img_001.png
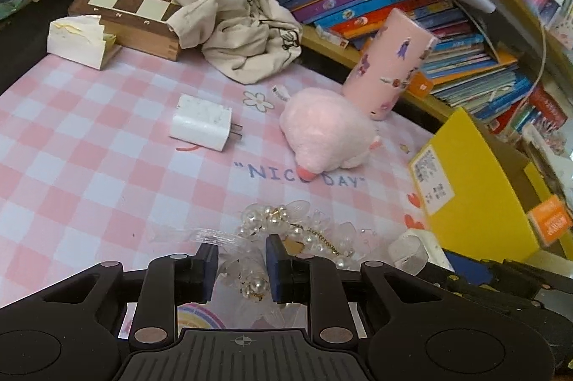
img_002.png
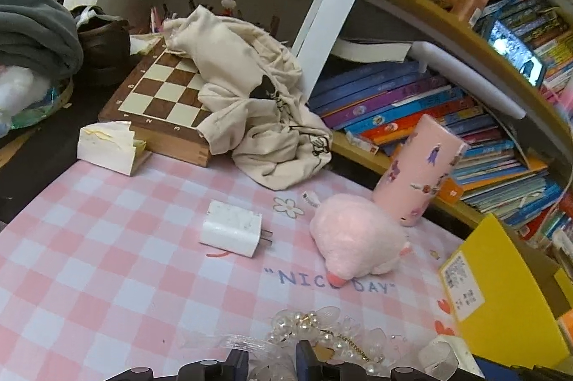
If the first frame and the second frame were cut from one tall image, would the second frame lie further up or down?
up
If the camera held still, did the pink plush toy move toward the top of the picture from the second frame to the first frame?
yes
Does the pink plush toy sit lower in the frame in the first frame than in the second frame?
no
